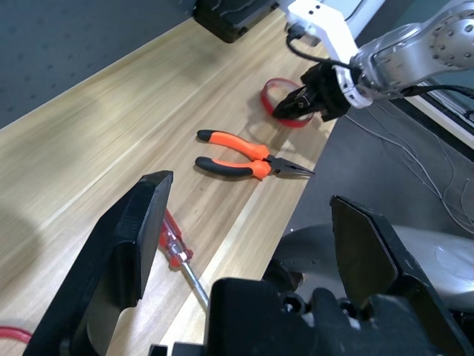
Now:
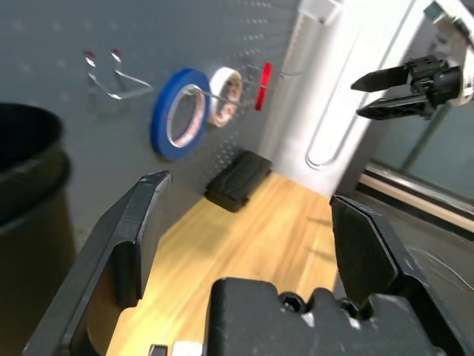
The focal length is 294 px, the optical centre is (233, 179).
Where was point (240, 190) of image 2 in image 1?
[238, 14]
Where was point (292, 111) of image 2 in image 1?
out of view
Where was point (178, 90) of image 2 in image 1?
out of view
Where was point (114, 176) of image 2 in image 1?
out of view
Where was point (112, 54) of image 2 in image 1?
out of view
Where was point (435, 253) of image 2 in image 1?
[412, 149]
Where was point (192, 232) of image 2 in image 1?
[174, 53]
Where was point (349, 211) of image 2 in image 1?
on the gripper
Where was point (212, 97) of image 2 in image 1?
out of view
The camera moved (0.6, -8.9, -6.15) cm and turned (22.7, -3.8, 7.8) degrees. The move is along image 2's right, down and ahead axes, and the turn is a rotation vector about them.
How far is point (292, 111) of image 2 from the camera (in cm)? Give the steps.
Match in image 1: out of view, so can't triangulate
Estimated depth ≈ 96.3 cm
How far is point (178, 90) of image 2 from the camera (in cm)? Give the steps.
Match in image 1: out of view, so can't triangulate
Estimated depth ≈ 33.0 cm
